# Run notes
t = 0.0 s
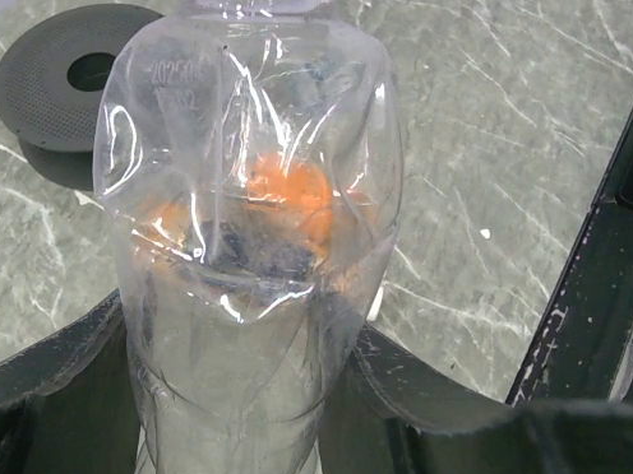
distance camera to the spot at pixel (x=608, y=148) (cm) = 58.9
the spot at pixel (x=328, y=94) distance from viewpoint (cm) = 8.3
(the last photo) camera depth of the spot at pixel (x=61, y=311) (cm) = 46.5
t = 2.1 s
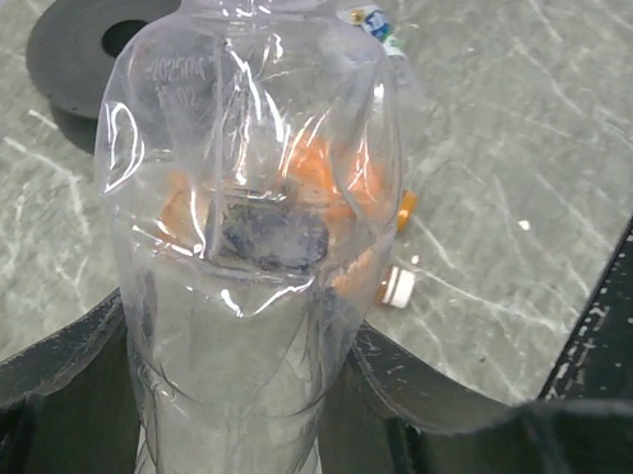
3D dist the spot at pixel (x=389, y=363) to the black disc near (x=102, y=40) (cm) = 51.5
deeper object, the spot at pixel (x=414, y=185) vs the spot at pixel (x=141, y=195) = spot at pixel (x=414, y=185)
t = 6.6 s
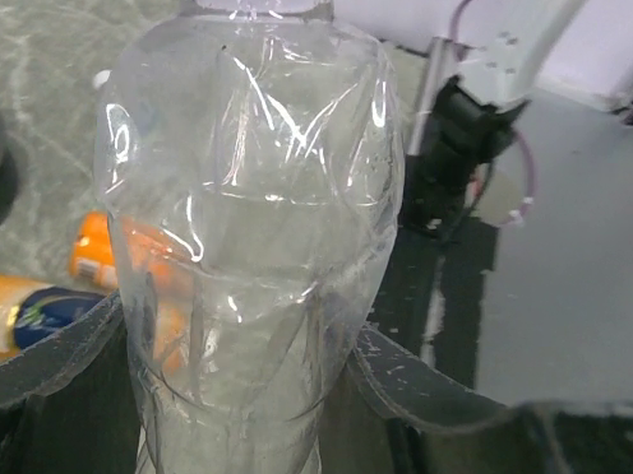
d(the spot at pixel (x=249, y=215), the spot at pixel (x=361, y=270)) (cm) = 2.2
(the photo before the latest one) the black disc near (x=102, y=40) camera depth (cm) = 50.9
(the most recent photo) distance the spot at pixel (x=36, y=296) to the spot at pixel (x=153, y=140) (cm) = 40.3
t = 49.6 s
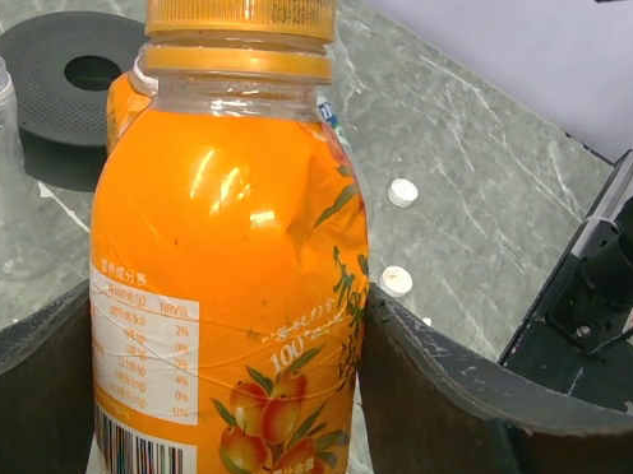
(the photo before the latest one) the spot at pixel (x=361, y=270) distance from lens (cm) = 9.2
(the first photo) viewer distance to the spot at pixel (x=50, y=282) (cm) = 47.7
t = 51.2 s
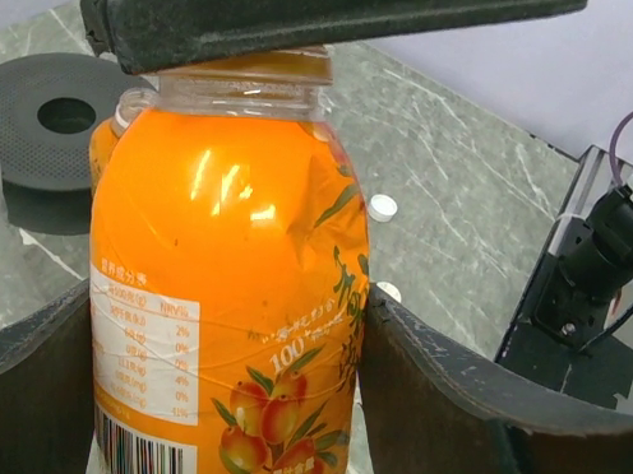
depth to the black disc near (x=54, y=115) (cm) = 53.0
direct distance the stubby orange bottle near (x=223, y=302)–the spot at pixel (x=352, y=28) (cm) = 5.2
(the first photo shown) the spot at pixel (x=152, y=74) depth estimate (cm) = 8.4
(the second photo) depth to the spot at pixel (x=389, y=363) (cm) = 9.3
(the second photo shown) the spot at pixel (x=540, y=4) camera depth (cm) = 65.3
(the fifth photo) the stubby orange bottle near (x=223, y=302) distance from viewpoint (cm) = 9.6
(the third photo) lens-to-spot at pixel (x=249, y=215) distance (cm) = 8.2
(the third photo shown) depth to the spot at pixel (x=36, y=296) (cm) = 42.7
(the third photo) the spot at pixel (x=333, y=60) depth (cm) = 8.5
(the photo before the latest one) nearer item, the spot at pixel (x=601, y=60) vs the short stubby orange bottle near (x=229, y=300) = short stubby orange bottle near (x=229, y=300)
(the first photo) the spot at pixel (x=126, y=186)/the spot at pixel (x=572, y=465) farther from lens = spot at pixel (x=126, y=186)
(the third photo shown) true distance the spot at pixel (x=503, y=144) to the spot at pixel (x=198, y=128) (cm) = 54.8
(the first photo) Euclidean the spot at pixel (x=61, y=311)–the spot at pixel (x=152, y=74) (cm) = 43.9
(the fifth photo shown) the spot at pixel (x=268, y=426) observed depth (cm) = 10.6
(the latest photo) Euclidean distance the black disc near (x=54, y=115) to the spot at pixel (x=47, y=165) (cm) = 8.9
